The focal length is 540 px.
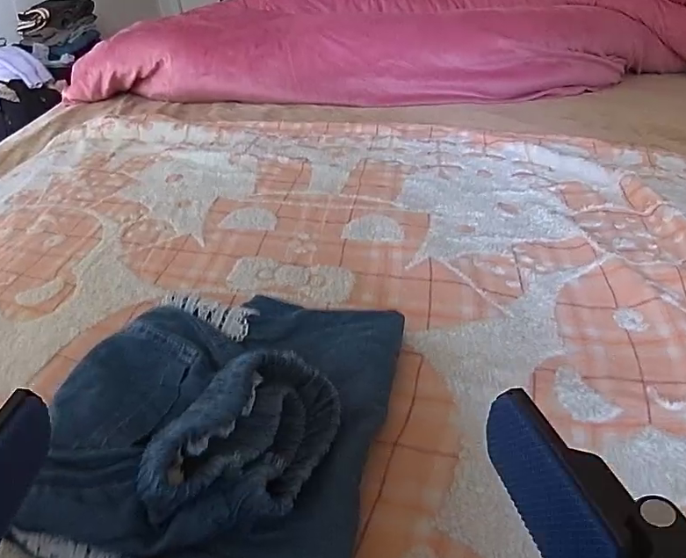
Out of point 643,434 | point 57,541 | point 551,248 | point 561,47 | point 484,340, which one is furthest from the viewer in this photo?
point 561,47

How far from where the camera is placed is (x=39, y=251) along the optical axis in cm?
50.1

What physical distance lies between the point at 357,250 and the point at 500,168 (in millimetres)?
234

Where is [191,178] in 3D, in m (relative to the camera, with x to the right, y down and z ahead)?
(-0.181, -0.121, 0.626)

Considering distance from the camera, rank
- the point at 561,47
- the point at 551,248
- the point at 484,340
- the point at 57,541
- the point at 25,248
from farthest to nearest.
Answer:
1. the point at 561,47
2. the point at 25,248
3. the point at 551,248
4. the point at 484,340
5. the point at 57,541

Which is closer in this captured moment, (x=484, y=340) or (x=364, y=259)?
(x=484, y=340)

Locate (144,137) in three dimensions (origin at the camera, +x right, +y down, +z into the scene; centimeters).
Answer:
(-29.8, -21.5, 75.9)

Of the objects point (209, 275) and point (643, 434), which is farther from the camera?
point (209, 275)

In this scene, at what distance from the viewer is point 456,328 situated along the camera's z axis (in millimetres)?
378

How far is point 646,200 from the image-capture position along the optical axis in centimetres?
48.8

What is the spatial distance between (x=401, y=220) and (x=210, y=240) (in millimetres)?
182

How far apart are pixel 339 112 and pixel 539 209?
42.2 cm

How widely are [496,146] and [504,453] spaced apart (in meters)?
0.593

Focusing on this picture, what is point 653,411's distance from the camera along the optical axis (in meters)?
0.286

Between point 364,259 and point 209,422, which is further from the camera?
point 364,259

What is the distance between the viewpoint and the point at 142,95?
0.973 meters

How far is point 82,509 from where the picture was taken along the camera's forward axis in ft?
0.688

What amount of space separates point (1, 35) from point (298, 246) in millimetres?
2282

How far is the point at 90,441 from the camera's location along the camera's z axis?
24.6cm

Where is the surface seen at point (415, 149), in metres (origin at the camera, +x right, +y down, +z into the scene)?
(0.093, -0.159, 0.658)

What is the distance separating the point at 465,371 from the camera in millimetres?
341

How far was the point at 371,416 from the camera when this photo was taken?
29.1 centimetres

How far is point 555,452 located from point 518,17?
919mm
